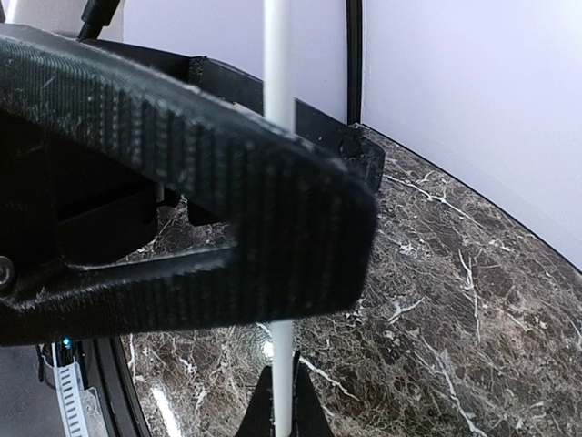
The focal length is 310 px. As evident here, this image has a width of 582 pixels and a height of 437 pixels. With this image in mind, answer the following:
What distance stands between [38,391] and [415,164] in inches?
33.08

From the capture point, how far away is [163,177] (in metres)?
0.037

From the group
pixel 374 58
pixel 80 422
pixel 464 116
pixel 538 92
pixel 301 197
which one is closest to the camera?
pixel 301 197

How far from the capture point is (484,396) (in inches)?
11.41

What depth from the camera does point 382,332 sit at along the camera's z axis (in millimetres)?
381

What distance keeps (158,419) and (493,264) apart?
0.548 metres

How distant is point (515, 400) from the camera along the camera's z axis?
0.274 metres

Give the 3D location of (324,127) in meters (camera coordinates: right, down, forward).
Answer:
(0.013, -0.028, 0.091)

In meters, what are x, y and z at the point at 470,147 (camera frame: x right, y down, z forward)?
(0.398, -0.152, 0.566)

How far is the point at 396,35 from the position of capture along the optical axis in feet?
2.000

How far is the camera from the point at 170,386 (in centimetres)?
34.4

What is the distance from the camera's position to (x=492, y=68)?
0.447 meters

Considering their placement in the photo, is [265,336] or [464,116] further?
[464,116]

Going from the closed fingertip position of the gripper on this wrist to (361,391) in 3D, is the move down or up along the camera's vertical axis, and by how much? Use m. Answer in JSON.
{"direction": "down", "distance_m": 0.154}

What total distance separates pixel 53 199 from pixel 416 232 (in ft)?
1.749

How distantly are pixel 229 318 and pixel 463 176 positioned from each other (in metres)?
0.711

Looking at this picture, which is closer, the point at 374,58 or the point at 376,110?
the point at 374,58

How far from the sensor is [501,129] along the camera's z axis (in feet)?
1.594

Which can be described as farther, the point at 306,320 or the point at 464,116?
the point at 464,116

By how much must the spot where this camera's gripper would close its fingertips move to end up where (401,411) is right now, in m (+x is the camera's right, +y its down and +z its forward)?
(0.139, 0.173, 0.206)

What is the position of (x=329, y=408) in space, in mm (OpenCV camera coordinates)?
(55, 220, 314)

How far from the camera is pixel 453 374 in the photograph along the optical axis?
32.0 centimetres

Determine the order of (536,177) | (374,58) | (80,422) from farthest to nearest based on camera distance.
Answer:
1. (374,58)
2. (536,177)
3. (80,422)

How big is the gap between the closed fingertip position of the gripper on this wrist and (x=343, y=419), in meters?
0.282

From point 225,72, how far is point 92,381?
17.43 inches

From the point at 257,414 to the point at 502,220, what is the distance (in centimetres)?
61.9

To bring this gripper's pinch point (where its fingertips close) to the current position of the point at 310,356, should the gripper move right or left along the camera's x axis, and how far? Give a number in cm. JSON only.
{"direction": "right", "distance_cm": 3.5}
